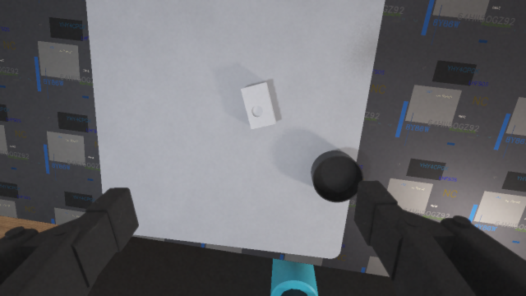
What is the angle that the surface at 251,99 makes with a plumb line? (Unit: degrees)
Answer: 90 degrees
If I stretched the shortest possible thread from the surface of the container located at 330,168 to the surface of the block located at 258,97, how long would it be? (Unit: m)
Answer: 0.090 metres
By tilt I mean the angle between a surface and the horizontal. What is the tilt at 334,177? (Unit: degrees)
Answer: 0 degrees
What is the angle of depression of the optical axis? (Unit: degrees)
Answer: 75 degrees
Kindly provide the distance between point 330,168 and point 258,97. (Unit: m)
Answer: 0.165 metres
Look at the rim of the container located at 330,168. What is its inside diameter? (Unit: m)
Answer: 0.073 metres
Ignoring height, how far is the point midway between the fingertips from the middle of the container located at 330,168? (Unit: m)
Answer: 0.134 metres
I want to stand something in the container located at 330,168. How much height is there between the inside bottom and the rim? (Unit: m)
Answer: 0.030 metres
